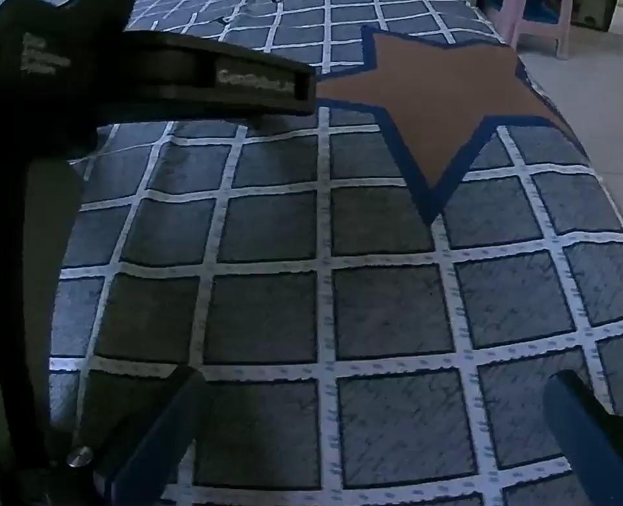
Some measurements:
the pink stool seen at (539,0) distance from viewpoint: 122 centimeters
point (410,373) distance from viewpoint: 13 centimeters
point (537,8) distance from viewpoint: 125 centimeters
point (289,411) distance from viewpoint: 13 centimeters
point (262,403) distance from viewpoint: 13 centimeters
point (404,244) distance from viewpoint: 16 centimeters
